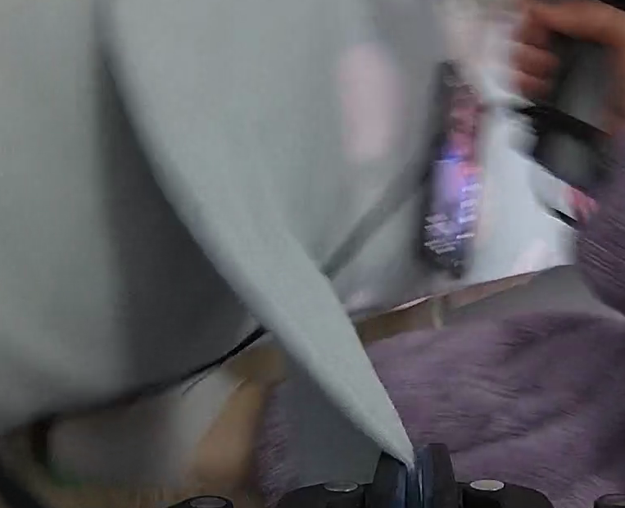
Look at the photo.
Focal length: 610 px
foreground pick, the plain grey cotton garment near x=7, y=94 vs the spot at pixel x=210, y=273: the plain grey cotton garment near x=7, y=94
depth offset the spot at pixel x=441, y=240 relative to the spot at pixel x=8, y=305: 0.227 metres
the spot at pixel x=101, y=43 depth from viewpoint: 0.205 metres
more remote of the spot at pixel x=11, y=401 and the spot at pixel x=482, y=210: the spot at pixel x=482, y=210
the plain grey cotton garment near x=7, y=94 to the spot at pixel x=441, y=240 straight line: 0.304 metres
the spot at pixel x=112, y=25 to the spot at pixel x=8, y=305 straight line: 0.103 metres
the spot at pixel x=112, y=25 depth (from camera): 0.205 metres
